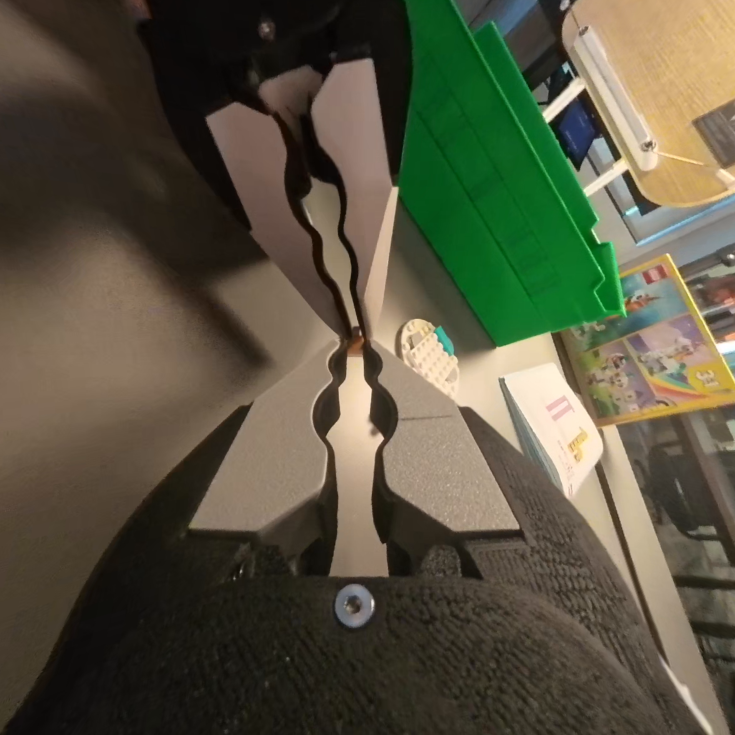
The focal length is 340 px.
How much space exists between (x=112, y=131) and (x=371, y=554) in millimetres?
221

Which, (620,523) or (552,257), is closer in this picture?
(552,257)

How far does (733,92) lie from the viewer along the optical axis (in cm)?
37.1

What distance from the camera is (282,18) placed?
11.1 centimetres

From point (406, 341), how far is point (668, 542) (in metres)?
4.676

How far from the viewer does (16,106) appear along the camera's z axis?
12.0cm

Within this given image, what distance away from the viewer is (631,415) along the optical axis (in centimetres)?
43.7

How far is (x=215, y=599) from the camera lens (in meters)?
0.050

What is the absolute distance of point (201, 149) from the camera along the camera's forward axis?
0.126m

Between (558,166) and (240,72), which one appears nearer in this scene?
(240,72)

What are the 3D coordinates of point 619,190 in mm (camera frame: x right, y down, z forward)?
(2562, -1802, 3546)

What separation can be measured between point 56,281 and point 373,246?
11.2 centimetres

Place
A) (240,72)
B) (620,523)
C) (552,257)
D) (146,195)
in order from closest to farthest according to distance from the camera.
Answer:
(240,72), (146,195), (552,257), (620,523)

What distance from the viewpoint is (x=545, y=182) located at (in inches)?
9.55

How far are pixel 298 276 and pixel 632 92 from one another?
1.730 feet

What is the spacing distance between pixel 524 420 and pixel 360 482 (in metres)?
0.199

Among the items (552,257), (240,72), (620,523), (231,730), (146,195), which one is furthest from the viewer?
(620,523)

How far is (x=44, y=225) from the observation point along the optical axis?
11.4 cm

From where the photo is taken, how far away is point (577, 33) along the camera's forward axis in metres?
0.441

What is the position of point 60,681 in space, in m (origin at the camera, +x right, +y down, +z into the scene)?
(-0.042, 0.043, 0.044)

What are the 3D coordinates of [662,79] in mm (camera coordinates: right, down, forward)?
(339, -331, 404)

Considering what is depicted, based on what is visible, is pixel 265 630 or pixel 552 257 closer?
pixel 265 630

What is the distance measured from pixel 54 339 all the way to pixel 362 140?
125 millimetres
